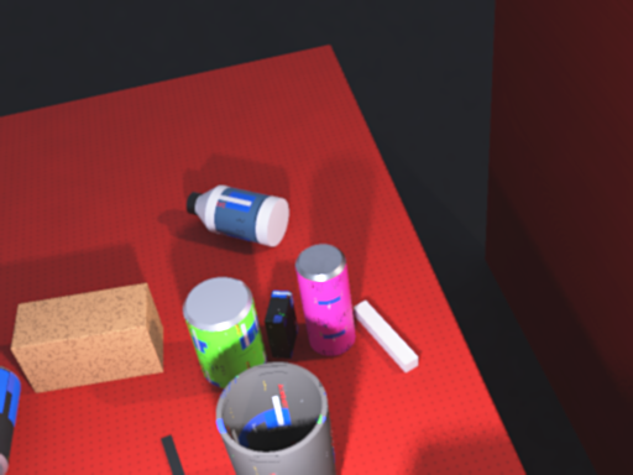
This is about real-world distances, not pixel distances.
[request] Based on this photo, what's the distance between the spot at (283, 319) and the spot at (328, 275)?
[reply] approximately 8.7 cm
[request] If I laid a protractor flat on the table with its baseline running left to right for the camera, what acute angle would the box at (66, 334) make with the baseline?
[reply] approximately 7°
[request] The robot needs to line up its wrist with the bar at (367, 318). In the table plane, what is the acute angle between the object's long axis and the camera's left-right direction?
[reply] approximately 58°
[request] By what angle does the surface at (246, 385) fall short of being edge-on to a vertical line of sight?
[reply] approximately 1°
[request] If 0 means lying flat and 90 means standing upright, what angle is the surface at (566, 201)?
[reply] approximately 90°
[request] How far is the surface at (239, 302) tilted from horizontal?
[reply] approximately 1°
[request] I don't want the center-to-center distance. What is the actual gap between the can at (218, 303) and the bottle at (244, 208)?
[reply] approximately 13.4 cm
